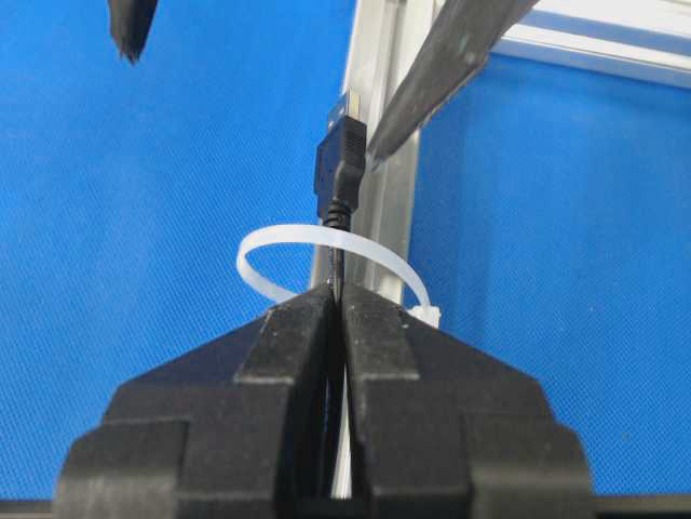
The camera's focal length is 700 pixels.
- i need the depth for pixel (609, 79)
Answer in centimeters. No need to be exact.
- The distance between the lens and pixel (609, 79) is 30cm.
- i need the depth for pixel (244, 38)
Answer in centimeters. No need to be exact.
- The distance between the lens and pixel (244, 38) is 29cm.
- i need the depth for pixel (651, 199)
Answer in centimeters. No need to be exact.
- The distance between the lens and pixel (651, 199) is 27cm.
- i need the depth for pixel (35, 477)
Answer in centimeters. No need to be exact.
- The distance between the lens and pixel (35, 477) is 20cm.
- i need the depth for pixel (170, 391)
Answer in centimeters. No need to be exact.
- The distance between the lens and pixel (170, 391) is 9cm.
